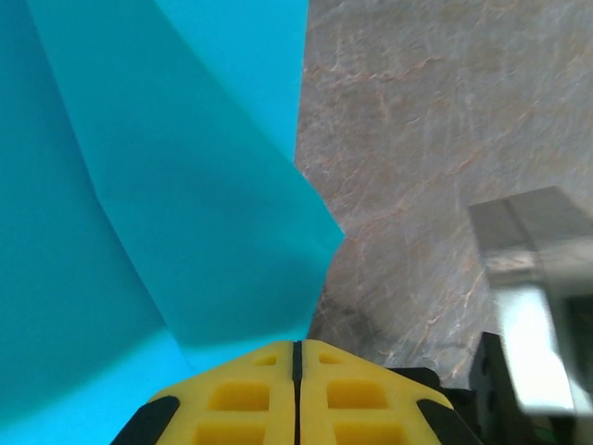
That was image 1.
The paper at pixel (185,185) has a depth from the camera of 0.09 m.
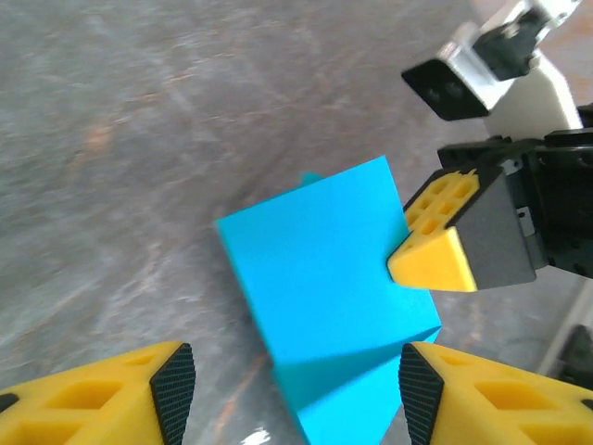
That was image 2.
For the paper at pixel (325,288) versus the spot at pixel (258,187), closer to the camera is the paper at pixel (325,288).
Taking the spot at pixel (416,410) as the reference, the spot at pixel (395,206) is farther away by 0.10 m.
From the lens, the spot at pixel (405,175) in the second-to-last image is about 0.15 m away.
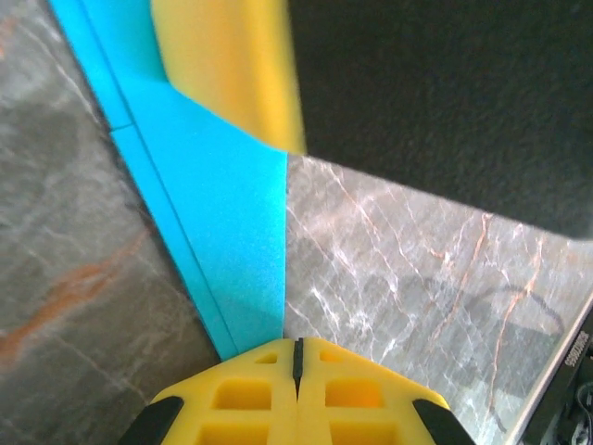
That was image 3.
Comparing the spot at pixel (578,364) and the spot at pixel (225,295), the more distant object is the spot at pixel (578,364).
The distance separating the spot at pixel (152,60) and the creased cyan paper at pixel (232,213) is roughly 0.03 m.
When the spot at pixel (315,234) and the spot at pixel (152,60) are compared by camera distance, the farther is the spot at pixel (315,234).
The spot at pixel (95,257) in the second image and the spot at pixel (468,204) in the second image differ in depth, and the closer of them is the spot at pixel (468,204) in the second image.
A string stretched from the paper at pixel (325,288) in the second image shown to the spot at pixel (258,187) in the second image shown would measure 0.11 m.
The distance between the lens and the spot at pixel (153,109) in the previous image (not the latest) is 0.24 m.
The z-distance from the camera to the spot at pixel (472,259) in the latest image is 0.16 m.
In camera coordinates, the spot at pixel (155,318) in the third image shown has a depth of 0.07 m.
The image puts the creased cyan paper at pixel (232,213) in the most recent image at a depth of 0.08 m.
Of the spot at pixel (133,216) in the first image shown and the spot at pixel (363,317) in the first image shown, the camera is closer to the spot at pixel (133,216) in the first image shown.
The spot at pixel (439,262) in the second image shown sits 0.17 m from the camera.
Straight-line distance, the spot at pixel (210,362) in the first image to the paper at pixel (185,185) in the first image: 0.05 m.
